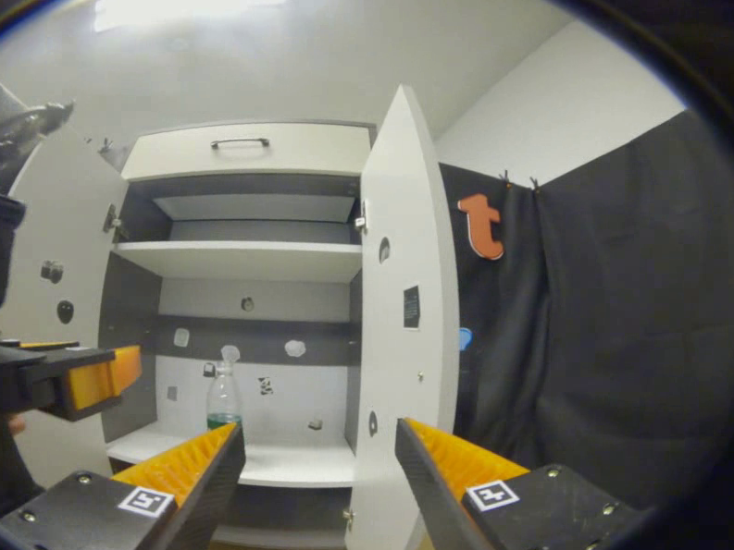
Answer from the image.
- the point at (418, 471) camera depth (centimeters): 9.9
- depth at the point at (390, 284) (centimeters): 36.0
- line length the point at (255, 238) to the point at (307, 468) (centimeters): 63.3
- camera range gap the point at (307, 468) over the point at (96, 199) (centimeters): 9.7
